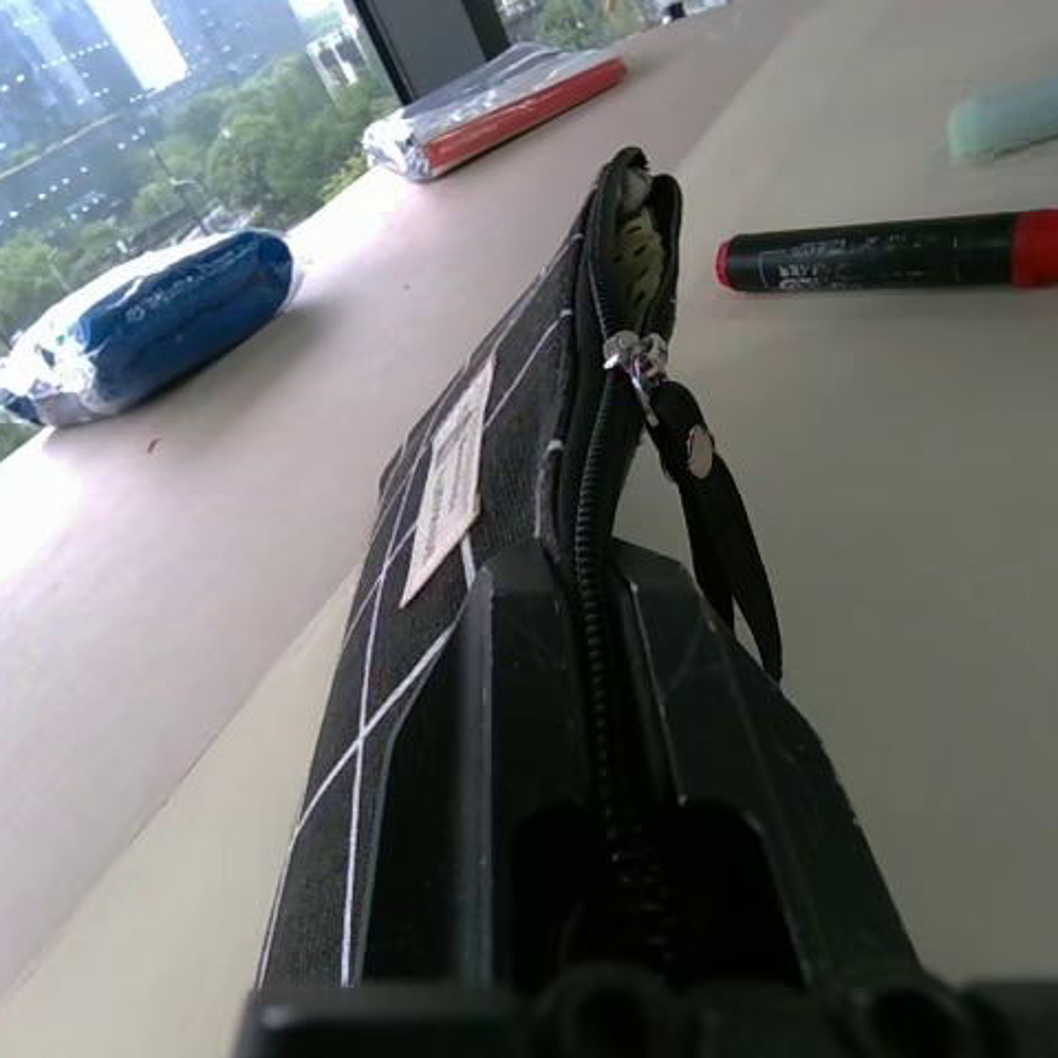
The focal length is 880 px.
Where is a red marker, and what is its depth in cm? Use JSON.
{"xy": [1037, 247], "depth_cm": 20.8}
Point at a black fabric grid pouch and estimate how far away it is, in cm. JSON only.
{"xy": [516, 457], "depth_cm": 12.2}
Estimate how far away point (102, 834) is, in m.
0.21
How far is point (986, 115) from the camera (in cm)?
28.1
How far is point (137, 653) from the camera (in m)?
0.27
